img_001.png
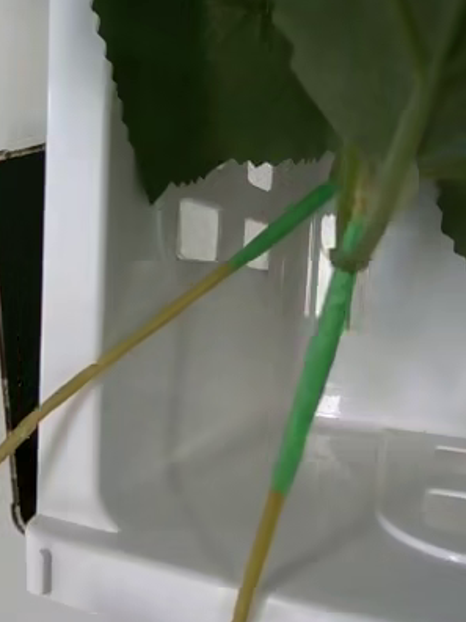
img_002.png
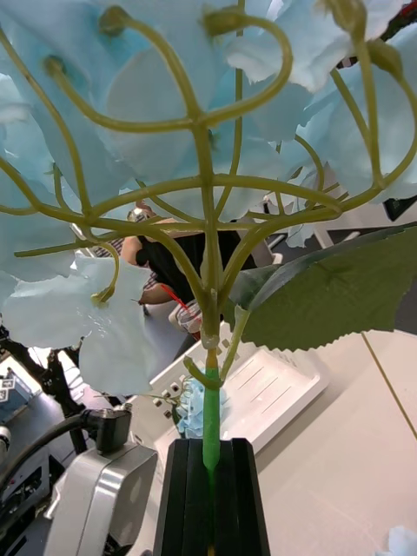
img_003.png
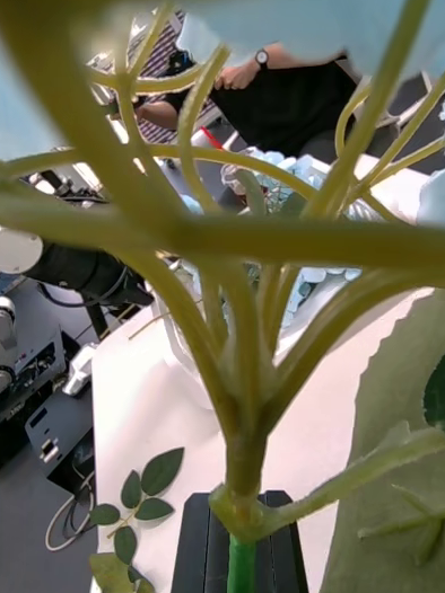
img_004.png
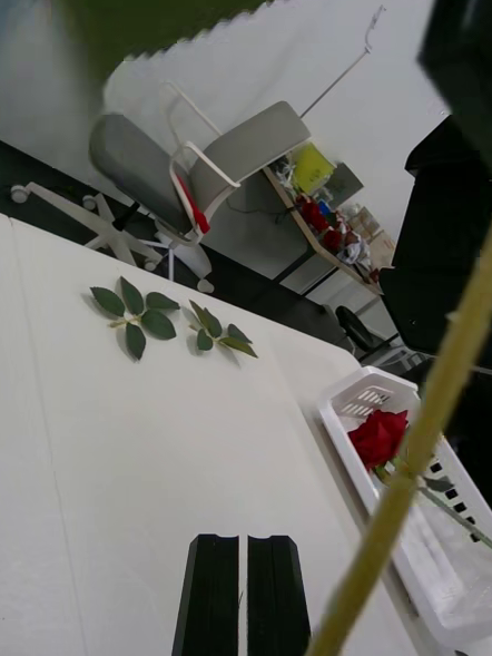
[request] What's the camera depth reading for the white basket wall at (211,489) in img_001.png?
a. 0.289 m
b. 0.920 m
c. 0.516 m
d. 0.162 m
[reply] d
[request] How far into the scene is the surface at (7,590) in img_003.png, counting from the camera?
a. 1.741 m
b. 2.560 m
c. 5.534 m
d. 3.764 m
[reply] a
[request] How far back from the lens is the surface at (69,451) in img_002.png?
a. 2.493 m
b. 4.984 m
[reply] a
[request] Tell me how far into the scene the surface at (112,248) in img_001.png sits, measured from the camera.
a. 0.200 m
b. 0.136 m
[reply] b
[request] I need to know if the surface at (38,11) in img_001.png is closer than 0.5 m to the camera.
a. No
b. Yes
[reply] b
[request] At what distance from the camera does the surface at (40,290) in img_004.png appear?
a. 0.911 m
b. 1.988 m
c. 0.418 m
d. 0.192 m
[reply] c
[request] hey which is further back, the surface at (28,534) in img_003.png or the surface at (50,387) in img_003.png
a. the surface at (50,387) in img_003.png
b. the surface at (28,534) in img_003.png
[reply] a
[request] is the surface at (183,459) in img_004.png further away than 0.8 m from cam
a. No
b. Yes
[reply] a
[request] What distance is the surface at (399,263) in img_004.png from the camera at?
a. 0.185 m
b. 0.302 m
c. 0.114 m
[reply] c
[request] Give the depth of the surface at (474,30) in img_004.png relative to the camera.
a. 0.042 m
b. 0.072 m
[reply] b
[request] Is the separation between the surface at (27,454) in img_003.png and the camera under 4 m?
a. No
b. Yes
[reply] b
